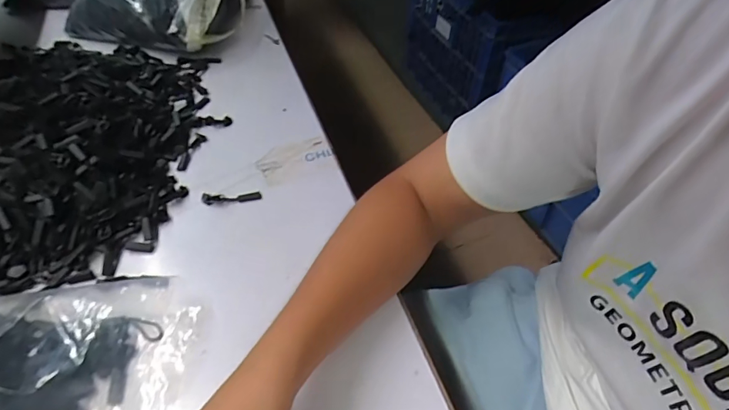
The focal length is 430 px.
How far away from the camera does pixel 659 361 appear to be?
0.972 feet

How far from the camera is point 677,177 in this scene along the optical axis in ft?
0.733

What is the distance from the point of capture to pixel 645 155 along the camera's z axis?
231 millimetres

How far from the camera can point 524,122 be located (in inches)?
11.03

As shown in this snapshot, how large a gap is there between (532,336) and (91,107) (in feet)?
1.779

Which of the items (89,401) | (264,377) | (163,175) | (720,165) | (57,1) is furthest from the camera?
(57,1)

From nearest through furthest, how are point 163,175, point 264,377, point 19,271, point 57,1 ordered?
point 264,377 < point 19,271 < point 163,175 < point 57,1

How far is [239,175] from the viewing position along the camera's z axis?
47.5cm

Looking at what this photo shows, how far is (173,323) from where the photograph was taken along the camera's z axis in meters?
0.363

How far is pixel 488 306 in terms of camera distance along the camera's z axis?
45.7 centimetres

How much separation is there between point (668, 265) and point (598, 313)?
0.099 meters

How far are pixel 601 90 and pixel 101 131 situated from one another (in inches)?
18.01

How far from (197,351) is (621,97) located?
1.135 feet

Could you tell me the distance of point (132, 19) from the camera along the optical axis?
0.588 m

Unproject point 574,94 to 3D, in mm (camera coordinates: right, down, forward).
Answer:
(123, -65, 250)

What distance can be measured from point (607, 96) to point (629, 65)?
0.061 ft

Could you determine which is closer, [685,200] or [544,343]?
[685,200]

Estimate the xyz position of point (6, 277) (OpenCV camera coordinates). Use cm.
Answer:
(-31.9, 6.5, 38.1)

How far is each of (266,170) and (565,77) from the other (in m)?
0.327

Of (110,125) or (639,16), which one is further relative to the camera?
(110,125)

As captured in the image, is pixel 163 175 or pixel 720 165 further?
pixel 163 175

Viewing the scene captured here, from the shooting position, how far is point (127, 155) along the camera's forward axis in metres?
0.447

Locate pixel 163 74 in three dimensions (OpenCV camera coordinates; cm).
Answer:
(-27.2, -17.6, 57.7)
